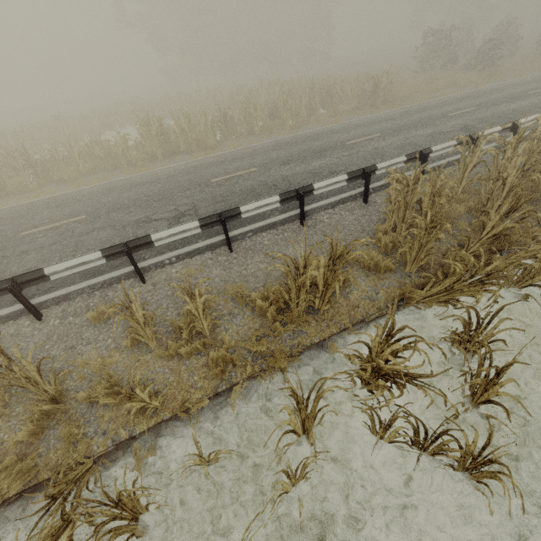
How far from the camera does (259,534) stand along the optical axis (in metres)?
3.22

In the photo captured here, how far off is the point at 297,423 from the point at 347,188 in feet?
22.1

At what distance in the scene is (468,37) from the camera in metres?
28.4

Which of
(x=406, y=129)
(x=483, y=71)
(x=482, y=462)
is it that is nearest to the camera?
(x=482, y=462)

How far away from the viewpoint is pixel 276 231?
22.7 feet

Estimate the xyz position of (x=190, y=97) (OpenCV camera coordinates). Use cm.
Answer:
(-769, -1665, 2605)

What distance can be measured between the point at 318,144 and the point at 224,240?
7443mm

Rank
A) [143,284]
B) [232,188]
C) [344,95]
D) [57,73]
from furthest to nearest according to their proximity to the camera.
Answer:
[57,73] → [344,95] → [232,188] → [143,284]

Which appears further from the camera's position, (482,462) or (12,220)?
(12,220)

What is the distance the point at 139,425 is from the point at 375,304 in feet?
13.7

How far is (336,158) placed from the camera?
991 centimetres

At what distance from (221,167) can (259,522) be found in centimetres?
1034

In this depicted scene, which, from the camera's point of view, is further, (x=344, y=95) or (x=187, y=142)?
(x=344, y=95)

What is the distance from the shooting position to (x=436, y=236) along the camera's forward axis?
14.7ft

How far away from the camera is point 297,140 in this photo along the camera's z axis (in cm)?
1248

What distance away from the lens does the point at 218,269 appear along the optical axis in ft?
19.8

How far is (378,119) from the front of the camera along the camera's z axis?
13828mm

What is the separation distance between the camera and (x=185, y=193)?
891cm

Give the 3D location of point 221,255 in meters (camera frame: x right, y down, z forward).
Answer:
(-1.17, -0.35, 6.39)

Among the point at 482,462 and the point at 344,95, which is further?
the point at 344,95
